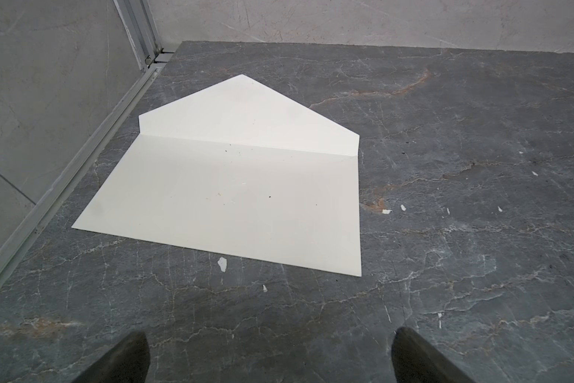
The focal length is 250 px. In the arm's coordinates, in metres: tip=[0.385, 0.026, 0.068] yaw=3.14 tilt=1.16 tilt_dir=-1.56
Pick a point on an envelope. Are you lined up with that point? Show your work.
Envelope: pixel (235, 203)
Spot straight below the gripper: (272, 373)
Error right in the picture ≈ -0.028 m
Error up in the picture ≈ 0.111 m
Picture right, in the arm's axes = (cos(yaw), sin(yaw)) = (cos(3.14), sin(3.14)) = (-1.000, 0.002)
Picture up, in the arm's axes = (-sin(yaw), cos(yaw)) = (-0.002, -1.000)
Move = error right × picture right + error up × picture up = -0.028 × (-1.000, 0.002) + 0.111 × (-0.002, -1.000) = (0.028, -0.111) m
Target = tip + move = (0.385, 0.026) + (0.028, -0.111) = (0.413, -0.085) m
Length of the move = √(0.028² + (-0.111)²) = 0.114 m
Lined up (within 0.02 m)? 0.114 ≥ 0.02, so no
